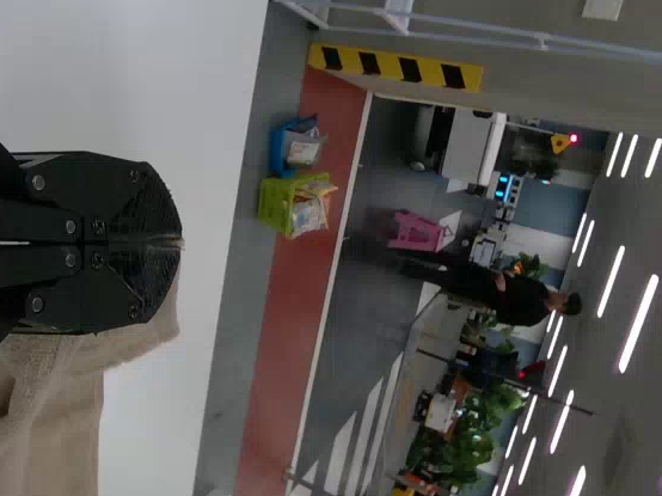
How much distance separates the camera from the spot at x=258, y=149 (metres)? The spot at x=258, y=149 sits about 2.02 meters away.
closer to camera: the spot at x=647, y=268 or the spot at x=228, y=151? That's the spot at x=228, y=151.
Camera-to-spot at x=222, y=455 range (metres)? It's roughly 2.50 meters from the lens.
